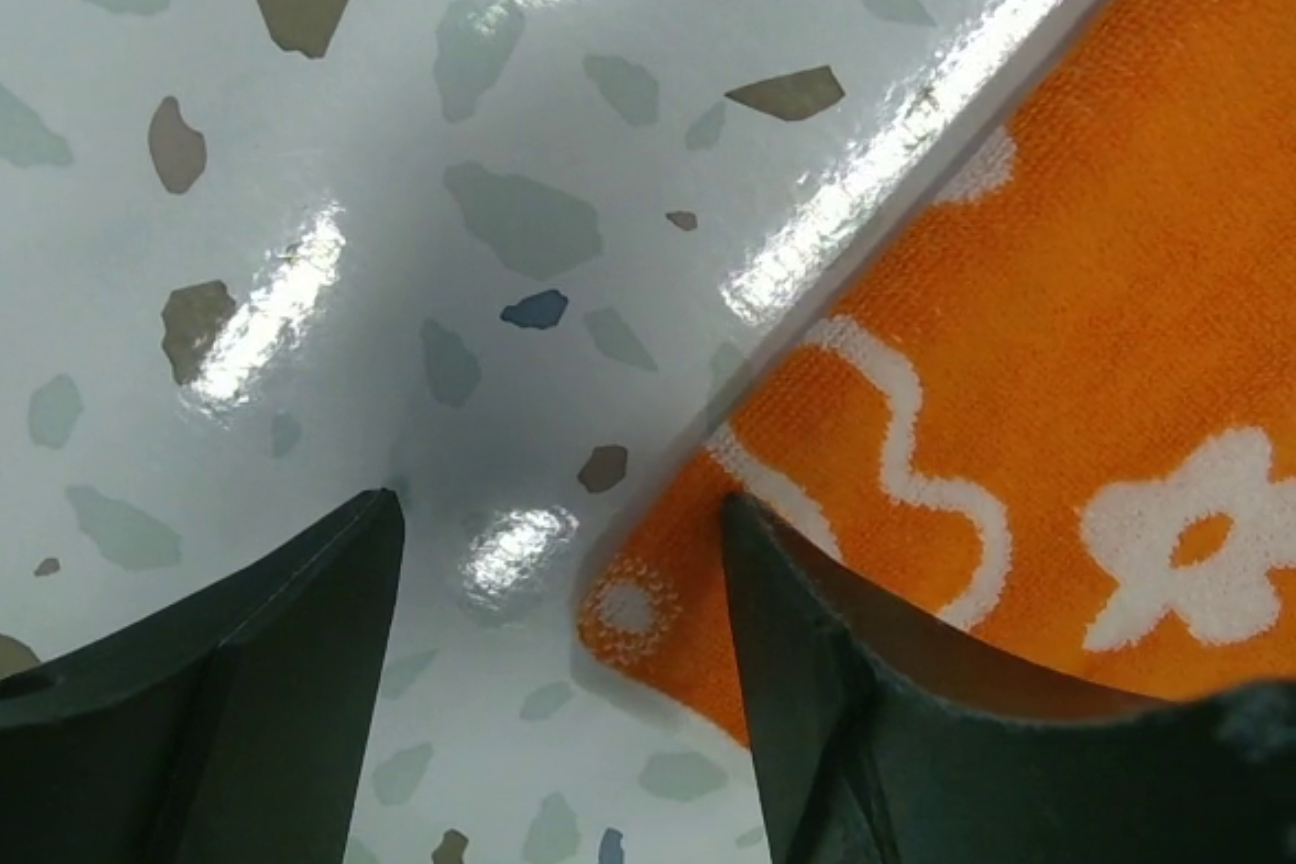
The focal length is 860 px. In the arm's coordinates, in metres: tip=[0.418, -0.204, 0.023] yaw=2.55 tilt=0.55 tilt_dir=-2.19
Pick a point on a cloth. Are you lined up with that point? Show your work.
Cloth: at (1035, 425)
Spot straight below the gripper: (559, 487)
Error right in the picture ≈ 0.083 m
Error up in the picture ≈ 0.014 m
Picture right, in the arm's axes = (cos(yaw), sin(yaw)) = (cos(2.55), sin(2.55)) = (-0.830, 0.558)
Picture up, in the arm's axes = (-sin(yaw), cos(yaw)) = (-0.558, -0.830)
Move = error right × picture right + error up × picture up = 0.083 × (-0.830, 0.558) + 0.014 × (-0.558, -0.830) = (-0.077, 0.035) m
New position = tip + move = (0.418, -0.204) + (-0.077, 0.035) = (0.341, -0.169) m
Length of the move = √((-0.077)² + 0.035²) = 0.085 m
Lined up (within 0.02 m)? 0.085 ≥ 0.02, so no
